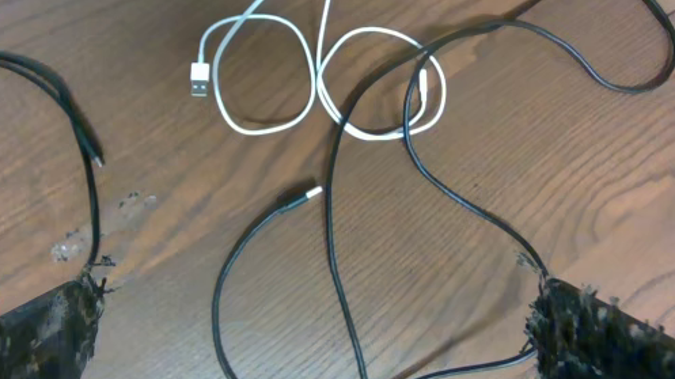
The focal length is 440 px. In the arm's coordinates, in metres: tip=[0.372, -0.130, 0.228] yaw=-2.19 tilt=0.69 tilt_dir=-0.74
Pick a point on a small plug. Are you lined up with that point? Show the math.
Small plug: pixel (197, 68)
Going straight down, the gripper lands at: (274, 297)
Gap right in the image ≈ -0.064 m
Gap up in the image ≈ 0.171 m
Image right, in the arm's axes = (cos(yaw), sin(yaw)) = (cos(-2.19), sin(-2.19)) = (-0.580, -0.814)
Image up, in the arm's axes = (-sin(yaw), cos(yaw)) = (0.814, -0.580)
Move = gap right × image right + gap up × image up = -0.064 × (-0.580, -0.814) + 0.171 × (0.814, -0.580) = (0.176, -0.047) m
Target = tip + move = (0.372, -0.130) + (0.176, -0.047) = (0.548, -0.177) m
Length of the move = √(0.176² + (-0.047)²) = 0.182 m
Lined up (within 0.02 m)? 0.182 ≥ 0.02, so no
